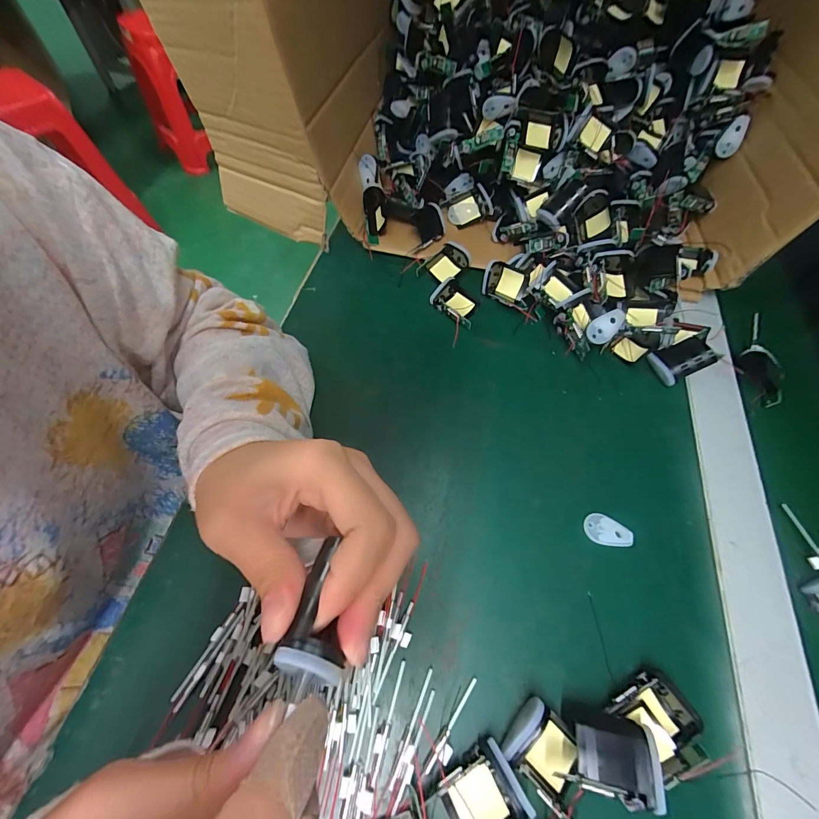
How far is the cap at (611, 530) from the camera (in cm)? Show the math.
Edges: (583, 520), (633, 545)
Physical size ≈ 4.3 cm
Size in the image = √((633 − 583)² + (545 − 520)²) = 56 px
Focal length ≈ 360 px
Depth = focal length × physical size ÷ size in the image = 360 × 4.3 ÷ 56 = 27.6 cm
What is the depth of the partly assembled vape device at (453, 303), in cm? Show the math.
Edges: (430, 295), (470, 325)
Physical size ≈ 5.1 cm
Size in the image = √((470 − 430)² + (325 − 295)²) = 50 px
Depth = focal length × physical size ÷ size in the image = 360 × 5.1 ÷ 50 = 36.7 cm
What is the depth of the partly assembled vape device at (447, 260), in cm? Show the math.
Edges: (431, 276), (463, 247)
Physical size ≈ 4.8 cm
Size in the image = √((463 − 431)² + (276 − 247)²) = 43 px
Depth = focal length × physical size ÷ size in the image = 360 × 4.8 ÷ 43 = 40.2 cm
